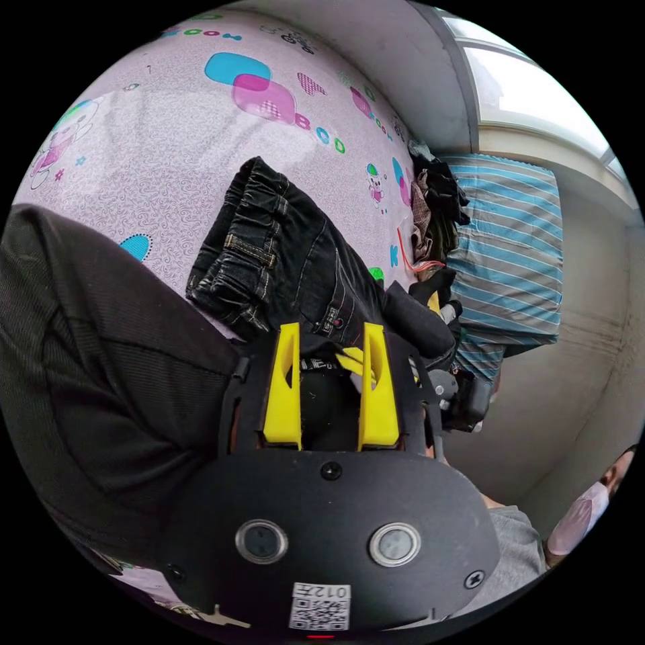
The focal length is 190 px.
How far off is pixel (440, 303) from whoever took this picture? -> 120.3 cm.
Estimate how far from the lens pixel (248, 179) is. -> 20.5 cm.
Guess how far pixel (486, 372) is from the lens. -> 127.2 cm.
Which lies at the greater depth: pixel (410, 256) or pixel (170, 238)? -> Pixel (410, 256).
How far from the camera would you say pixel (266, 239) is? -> 24.0 cm.
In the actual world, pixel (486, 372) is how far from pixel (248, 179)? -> 196.9 cm.
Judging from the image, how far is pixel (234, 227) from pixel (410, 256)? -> 88.9 cm.
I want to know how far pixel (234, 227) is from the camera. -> 20.9 cm.
